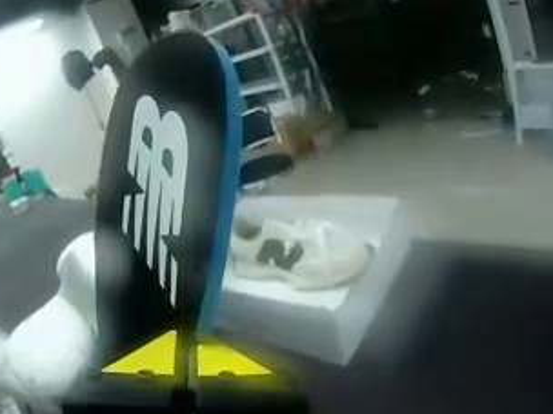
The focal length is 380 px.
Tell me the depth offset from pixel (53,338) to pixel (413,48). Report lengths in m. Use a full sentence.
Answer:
The additional distance from the camera to pixel (413,48), beyond pixel (53,338), is 3.62 meters.
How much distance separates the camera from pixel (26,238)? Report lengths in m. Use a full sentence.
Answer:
The camera is separated from pixel (26,238) by 1.50 meters.
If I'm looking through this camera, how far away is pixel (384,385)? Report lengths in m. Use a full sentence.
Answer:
Seen from the camera, pixel (384,385) lies at a depth of 0.44 meters.
